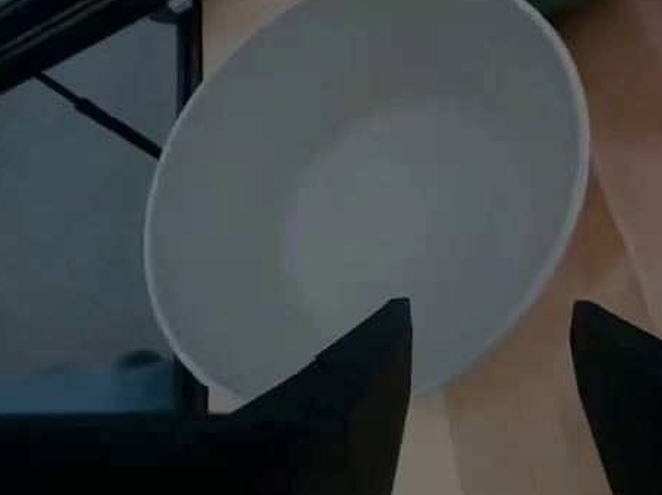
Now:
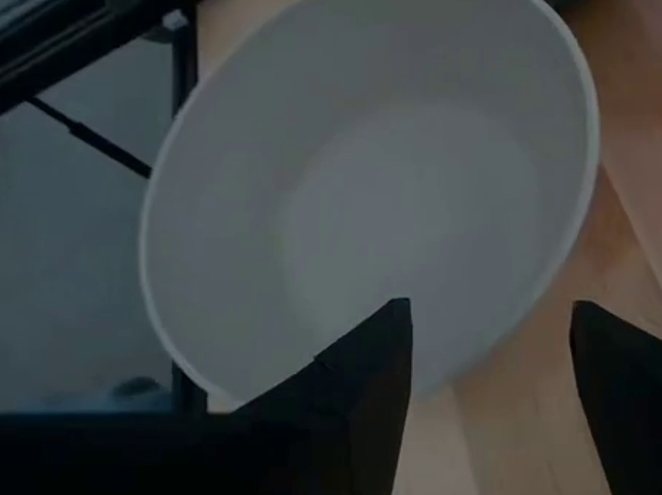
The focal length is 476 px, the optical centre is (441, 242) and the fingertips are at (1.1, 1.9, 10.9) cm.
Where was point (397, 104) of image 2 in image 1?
[398, 103]
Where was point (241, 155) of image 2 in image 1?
[243, 148]
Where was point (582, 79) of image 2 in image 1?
[572, 87]
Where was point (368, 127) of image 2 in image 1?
[369, 125]
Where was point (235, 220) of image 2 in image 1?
[237, 213]
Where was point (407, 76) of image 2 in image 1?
[409, 76]
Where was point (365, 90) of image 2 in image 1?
[367, 89]
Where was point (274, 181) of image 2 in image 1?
[276, 175]
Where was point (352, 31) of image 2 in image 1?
[355, 32]
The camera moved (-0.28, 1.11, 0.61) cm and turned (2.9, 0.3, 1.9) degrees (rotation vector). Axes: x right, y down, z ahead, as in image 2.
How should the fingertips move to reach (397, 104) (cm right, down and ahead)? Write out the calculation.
In image 1: (398, 103)
Lens distortion: small
Without the rotation = (398, 103) rotated by (-2.9, -0.3, -1.9) degrees = (392, 130)
Disparity in y = 130 − 104 = 26 px
Pixels from centre = 130 − 242 = -112 px
Depth = (focal length × move down − pixels from centre × move ahead) ÷ disparity = (476 × 1.11 − (-112) × 0.61) ÷ 26 = (528.36 − (-68.32)) ÷ 26 = 596.68 ÷ 26 = 22.9 cm
Right of the camera = (x − centre x) × depth ÷ focal length = (397 − 441) × 22.9 ÷ 476 = -2.1 cm
Down from the camera = (y − centre y) × depth ÷ focal length = (104 − 242) × 22.9 ÷ 476 = -6.6 cm
From the fingertips = (right, down, depth) − fingertips = (-2.1, -6.6, 22.9) − (1.1, 1.9, 10.9) = (-3.2, -8.5, 12.0) cm
Between the fingers? no
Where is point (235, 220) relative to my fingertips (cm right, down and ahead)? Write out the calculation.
In image 1: (237, 213)
Lens distortion: small
Without the rotation = (237, 213) rotated by (-2.9, -0.3, -1.9) degrees = (234, 244)
Disparity in y = 244 − 220 = 24 px
Pixels from centre = 244 − 242 = 2 px
Depth = (focal length × move down − pixels from centre × move ahead) ÷ disparity = (476 × 1.11 − 2 × 0.61) ÷ 24 = (528.36 − 1.22) ÷ 24 = 527.14 ÷ 24 = 22.0 cm
Right of the camera = (x − centre x) × depth ÷ focal length = (235 − 441) × 22.0 ÷ 476 = -9.5 cm
Down from the camera = (y − centre y) × depth ÷ focal length = (220 − 242) × 22.0 ÷ 476 = -1.0 cm
From the fingertips = (right, down, depth) − fingertips = (-9.5, -1.0, 22.0) − (1.1, 1.9, 10.9) = (-10.6, -2.9, 11.1) cm
Between the fingers? no
